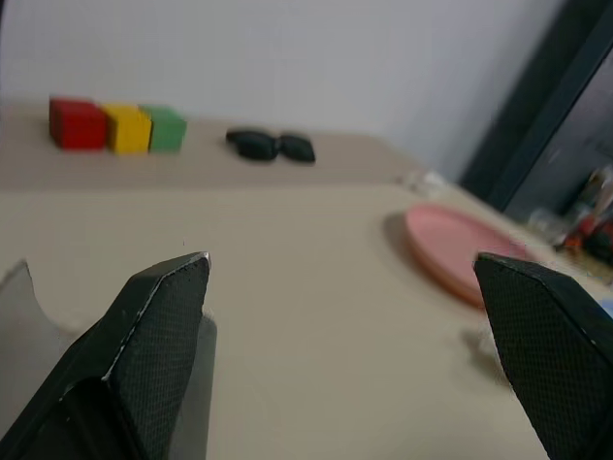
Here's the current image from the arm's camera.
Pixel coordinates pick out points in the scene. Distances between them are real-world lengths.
point-to-point distance the spot at (171,273)–the spot at (569,312) ... 7.4 centimetres
farther from lens, the spot at (569,312) or the spot at (409,283) ... the spot at (409,283)
range the spot at (409,283) to the spot at (444,277) ... 3.6 centimetres
depth difference (the spot at (444,277) farther than the spot at (163,325)) ... 30.9 centimetres
d(the spot at (128,317), the spot at (163,325)) ... 0.9 centimetres
camera depth of the spot at (304,165) ... 55.9 centimetres
